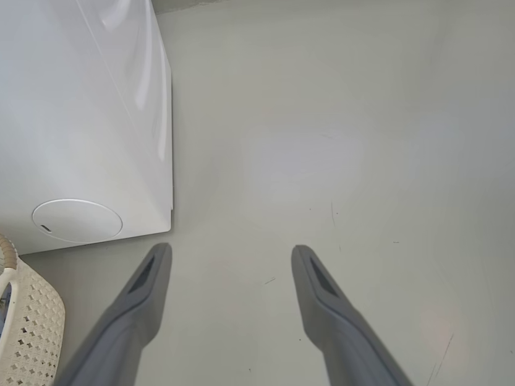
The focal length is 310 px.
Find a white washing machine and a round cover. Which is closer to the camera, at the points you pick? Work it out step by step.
White washing machine: pixel (12, 104), depth ~ 23.6 cm
Round cover: pixel (76, 219), depth ~ 37.7 cm
Comparison: 23.6 < 37.7
Closer: white washing machine
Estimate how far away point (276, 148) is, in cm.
50.3
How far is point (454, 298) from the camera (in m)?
0.334
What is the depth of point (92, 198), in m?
0.344
